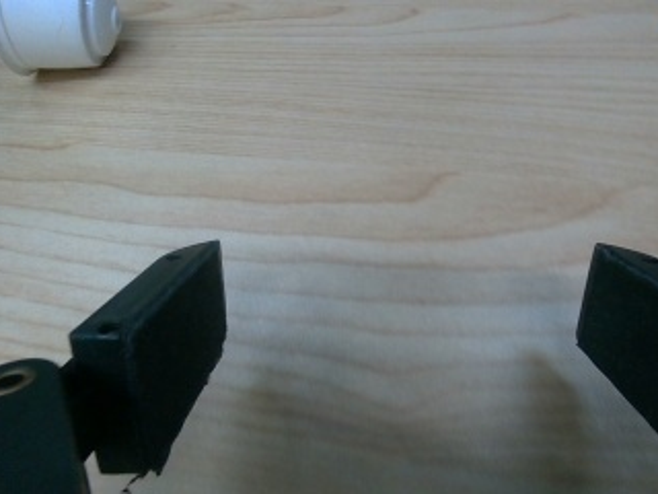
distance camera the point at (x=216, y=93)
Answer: Roughly 0.174 m from the viewpoint.
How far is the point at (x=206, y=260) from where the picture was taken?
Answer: 0.087 m, roughly.
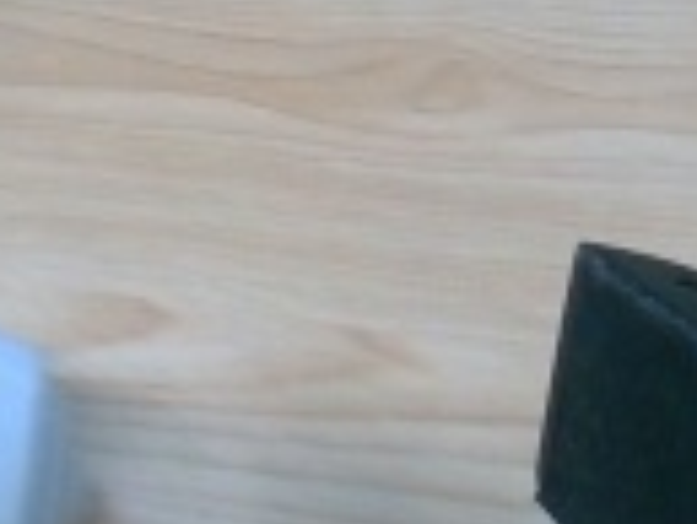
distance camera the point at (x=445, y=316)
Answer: Roughly 0.187 m from the viewpoint.
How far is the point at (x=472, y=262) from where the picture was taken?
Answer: 0.193 m, roughly.
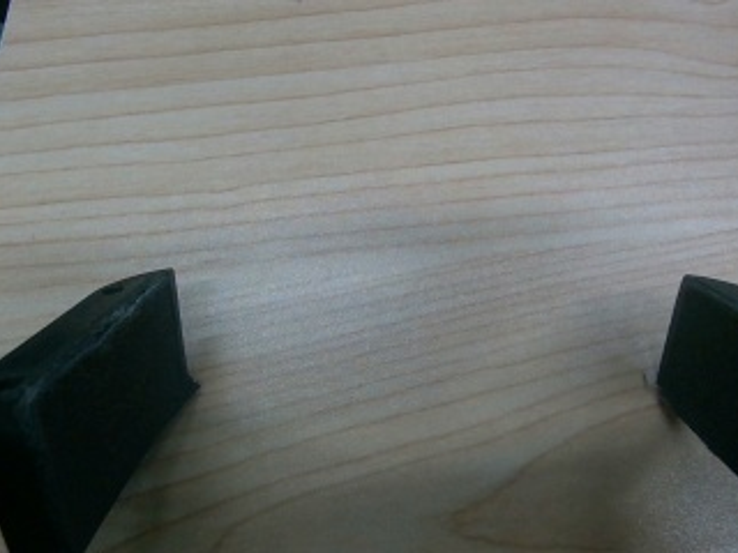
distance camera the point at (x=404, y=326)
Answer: Roughly 0.103 m from the viewpoint.
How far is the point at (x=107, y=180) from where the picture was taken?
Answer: 0.120 m, roughly.
